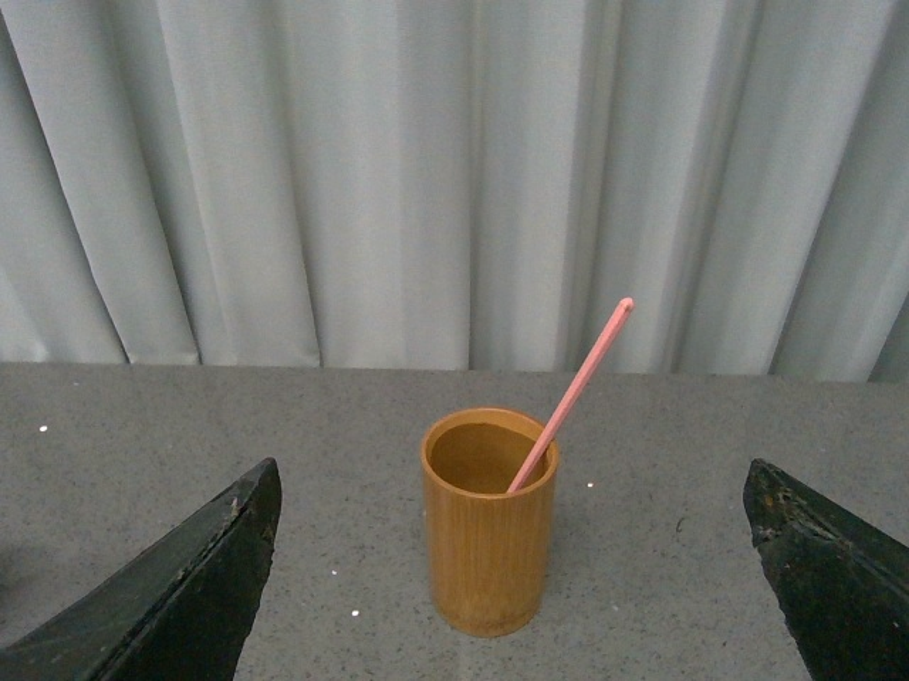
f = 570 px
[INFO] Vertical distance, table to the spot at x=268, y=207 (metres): 0.19
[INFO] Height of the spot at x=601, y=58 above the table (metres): 0.32
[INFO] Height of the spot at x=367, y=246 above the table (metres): 0.14
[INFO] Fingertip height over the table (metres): 0.29
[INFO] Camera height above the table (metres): 0.36
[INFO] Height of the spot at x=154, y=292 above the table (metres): 0.10
